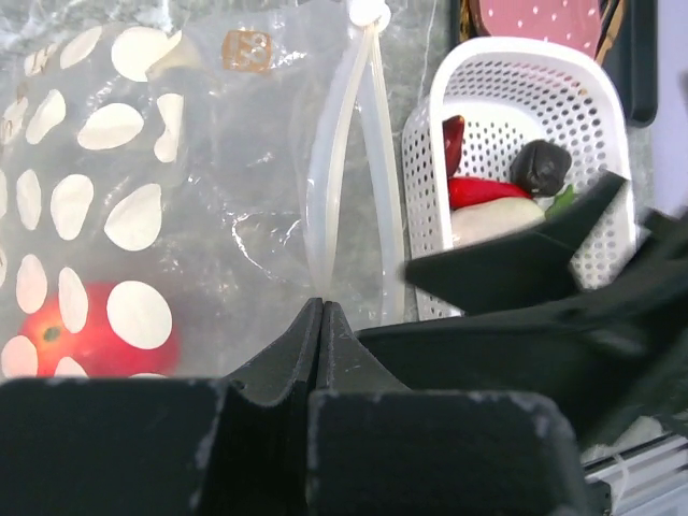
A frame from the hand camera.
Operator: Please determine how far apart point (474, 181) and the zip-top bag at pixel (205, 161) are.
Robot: 0.248 meters.
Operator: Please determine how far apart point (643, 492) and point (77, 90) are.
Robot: 0.774 meters.
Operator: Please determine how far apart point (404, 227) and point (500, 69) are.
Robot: 0.169 meters.
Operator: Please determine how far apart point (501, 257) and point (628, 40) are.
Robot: 0.544 meters.
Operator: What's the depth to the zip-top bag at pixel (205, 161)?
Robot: 0.305 meters.
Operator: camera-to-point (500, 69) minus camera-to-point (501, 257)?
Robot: 0.161 meters.
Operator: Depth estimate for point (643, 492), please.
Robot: 0.564 meters.
